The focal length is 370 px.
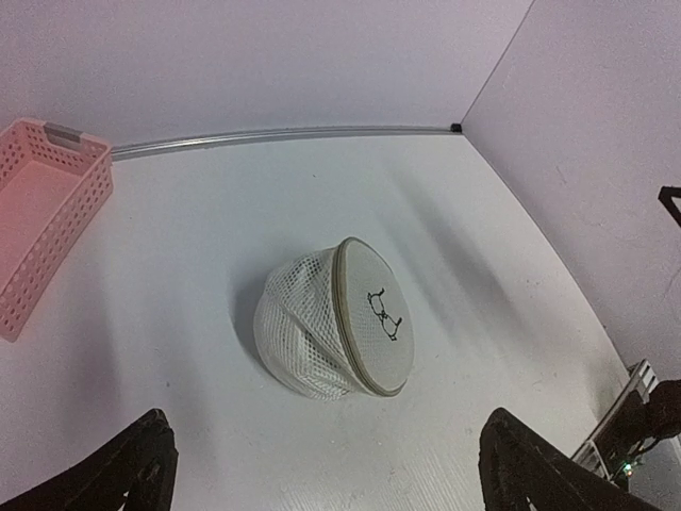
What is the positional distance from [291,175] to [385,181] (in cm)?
17.5

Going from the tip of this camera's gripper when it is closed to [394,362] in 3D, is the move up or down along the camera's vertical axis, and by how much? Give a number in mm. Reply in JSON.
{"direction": "down", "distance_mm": 58}

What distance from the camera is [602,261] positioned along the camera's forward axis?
2.047 ft

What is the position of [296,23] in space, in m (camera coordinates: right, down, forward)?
(-0.057, -0.365, 0.508)

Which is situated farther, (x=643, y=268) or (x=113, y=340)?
(x=643, y=268)

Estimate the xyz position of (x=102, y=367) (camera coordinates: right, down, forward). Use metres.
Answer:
(-0.253, 0.130, 0.332)

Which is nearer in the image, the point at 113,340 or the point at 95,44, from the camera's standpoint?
the point at 113,340

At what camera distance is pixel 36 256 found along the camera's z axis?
1.043 feet

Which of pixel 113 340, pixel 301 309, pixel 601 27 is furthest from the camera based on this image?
pixel 601 27

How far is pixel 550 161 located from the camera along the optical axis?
0.700 metres

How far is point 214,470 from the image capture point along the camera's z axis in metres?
0.309

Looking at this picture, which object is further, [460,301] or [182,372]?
[460,301]

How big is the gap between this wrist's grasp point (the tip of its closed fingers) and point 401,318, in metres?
0.302

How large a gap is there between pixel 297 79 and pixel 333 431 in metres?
0.560

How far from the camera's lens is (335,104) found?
687 millimetres

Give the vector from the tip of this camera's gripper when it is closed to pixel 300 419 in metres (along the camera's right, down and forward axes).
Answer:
(-0.033, 0.133, 0.274)

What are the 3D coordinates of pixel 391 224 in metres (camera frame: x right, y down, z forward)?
(0.096, -0.042, 0.584)

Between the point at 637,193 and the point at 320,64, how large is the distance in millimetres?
660

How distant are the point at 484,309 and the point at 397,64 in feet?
1.621

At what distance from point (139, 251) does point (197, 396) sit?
0.665ft

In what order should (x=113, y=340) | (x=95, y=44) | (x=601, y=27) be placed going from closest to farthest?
(x=113, y=340)
(x=95, y=44)
(x=601, y=27)

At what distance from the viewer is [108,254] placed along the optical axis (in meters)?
0.411

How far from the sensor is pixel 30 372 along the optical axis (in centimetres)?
29.5

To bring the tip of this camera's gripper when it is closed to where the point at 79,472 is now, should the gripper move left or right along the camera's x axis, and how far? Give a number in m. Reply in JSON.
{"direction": "left", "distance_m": 0.054}

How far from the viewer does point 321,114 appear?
27.40 inches

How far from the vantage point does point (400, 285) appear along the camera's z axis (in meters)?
0.515

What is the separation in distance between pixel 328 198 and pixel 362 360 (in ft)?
1.092
